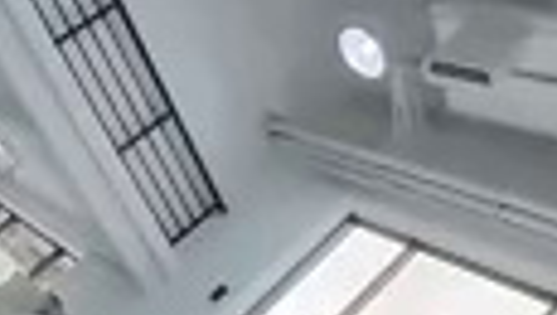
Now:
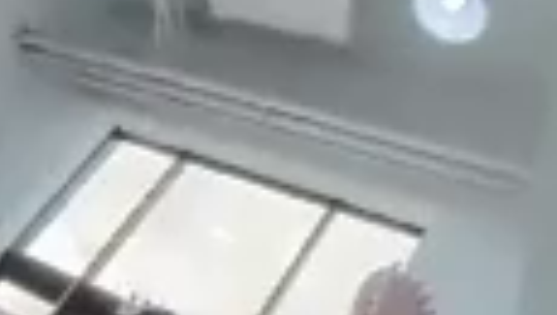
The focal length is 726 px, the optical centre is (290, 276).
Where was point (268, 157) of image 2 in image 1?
[496, 251]
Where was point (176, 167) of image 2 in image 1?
[406, 254]
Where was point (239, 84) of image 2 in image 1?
[470, 178]
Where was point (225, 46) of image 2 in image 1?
[460, 140]
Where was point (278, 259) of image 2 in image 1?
out of view
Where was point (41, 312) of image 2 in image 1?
out of view
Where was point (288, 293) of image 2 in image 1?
out of view
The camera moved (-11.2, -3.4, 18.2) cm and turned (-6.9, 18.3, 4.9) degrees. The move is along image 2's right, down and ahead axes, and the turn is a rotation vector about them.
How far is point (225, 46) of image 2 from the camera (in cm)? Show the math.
Same point in image 1: (460, 140)
Lens distortion: too large to triangulate
Depth ≈ 655.3 cm
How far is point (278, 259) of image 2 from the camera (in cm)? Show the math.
Same point in image 1: out of view, so can't triangulate
Depth ≈ 609.2 cm
